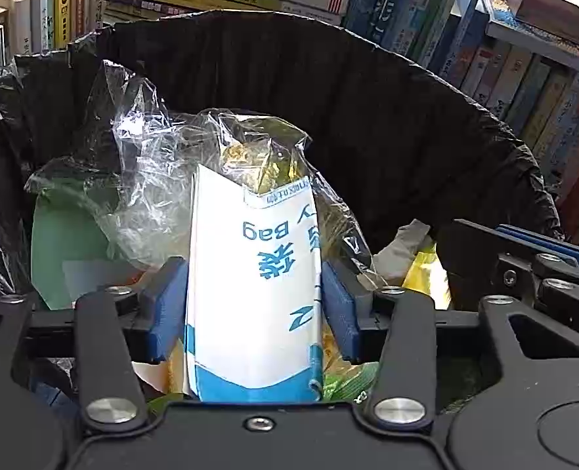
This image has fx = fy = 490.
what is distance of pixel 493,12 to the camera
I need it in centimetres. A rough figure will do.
About 42 centimetres
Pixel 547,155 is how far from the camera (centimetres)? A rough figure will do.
About 51 centimetres
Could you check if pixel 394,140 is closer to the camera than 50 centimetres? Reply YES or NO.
YES
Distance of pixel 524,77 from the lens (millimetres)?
About 458 millimetres
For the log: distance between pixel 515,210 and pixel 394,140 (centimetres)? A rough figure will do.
About 10 centimetres
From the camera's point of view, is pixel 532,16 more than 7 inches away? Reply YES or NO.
YES
